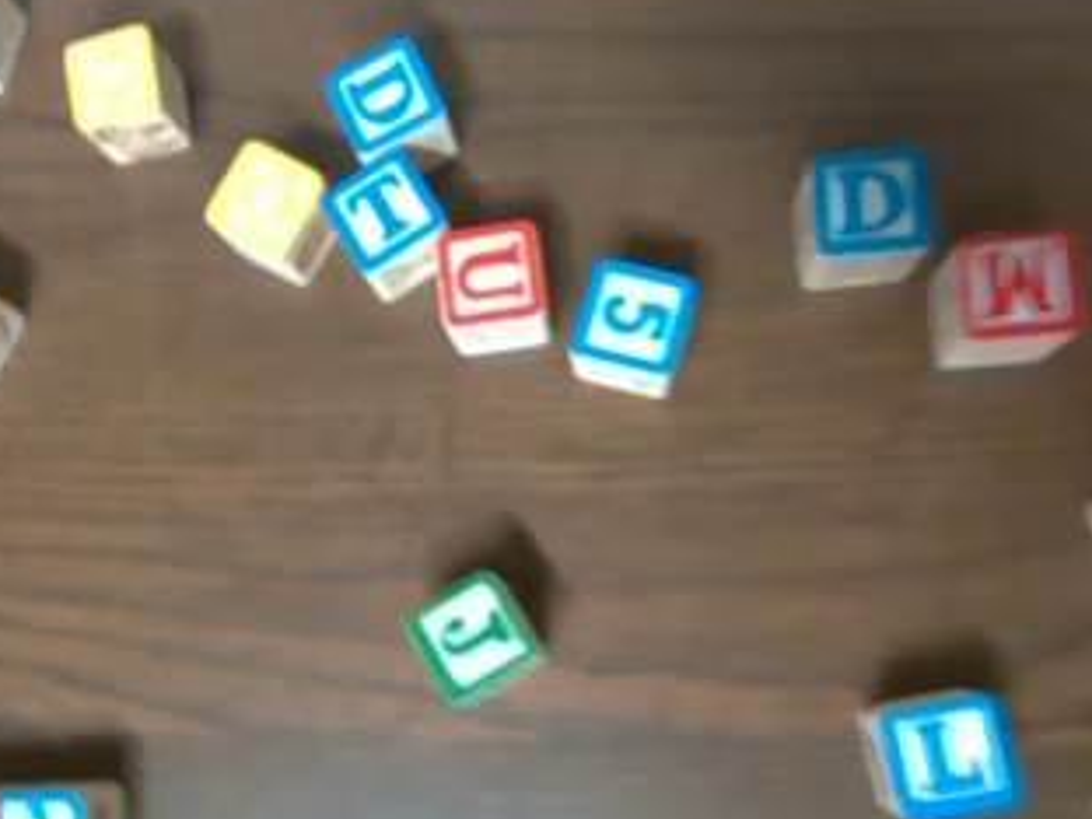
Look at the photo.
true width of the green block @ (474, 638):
0.03 m
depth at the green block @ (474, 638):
0.33 m
